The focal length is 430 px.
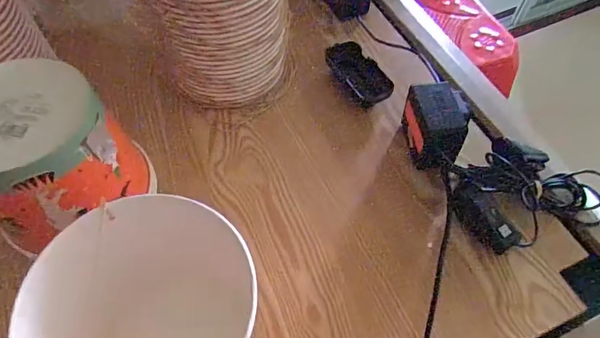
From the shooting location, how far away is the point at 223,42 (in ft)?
1.62

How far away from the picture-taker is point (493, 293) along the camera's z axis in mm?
435

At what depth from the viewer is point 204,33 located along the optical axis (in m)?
0.48

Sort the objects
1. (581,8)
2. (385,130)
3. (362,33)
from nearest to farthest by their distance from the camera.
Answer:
(385,130)
(362,33)
(581,8)

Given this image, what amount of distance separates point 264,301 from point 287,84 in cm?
29.7

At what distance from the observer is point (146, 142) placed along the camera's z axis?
0.54 m

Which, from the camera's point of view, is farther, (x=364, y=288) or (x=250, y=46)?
(x=250, y=46)

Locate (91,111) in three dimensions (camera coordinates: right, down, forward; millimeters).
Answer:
(-183, -51, 380)

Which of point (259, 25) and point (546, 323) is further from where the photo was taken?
point (259, 25)

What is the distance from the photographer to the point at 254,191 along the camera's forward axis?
502 mm

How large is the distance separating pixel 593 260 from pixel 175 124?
52.0cm

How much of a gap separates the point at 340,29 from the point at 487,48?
43.6 centimetres

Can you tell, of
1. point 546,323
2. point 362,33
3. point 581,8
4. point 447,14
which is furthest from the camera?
point 581,8

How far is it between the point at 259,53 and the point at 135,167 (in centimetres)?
20.4

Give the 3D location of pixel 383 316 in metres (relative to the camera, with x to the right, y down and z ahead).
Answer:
(0.081, 0.144, 0.421)

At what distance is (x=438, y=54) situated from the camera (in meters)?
0.64

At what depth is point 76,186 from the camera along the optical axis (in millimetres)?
382

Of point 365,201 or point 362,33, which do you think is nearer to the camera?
point 365,201

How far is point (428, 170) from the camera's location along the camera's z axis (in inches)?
19.68

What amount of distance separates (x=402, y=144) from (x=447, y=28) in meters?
0.57

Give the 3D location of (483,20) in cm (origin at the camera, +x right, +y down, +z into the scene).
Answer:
(41.6, -33.7, 97.6)

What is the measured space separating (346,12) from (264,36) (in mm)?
208

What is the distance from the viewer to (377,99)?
0.57 metres
